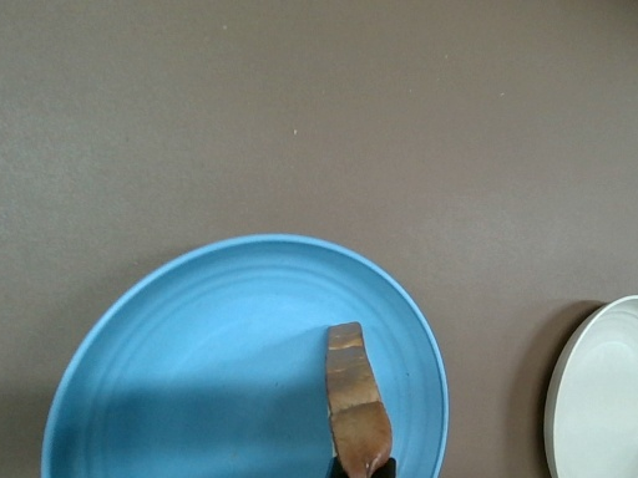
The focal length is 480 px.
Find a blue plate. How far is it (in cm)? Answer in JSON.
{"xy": [186, 423], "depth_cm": 23.6}
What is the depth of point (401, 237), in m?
0.31
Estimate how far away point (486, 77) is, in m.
0.34
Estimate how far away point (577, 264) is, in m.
0.40
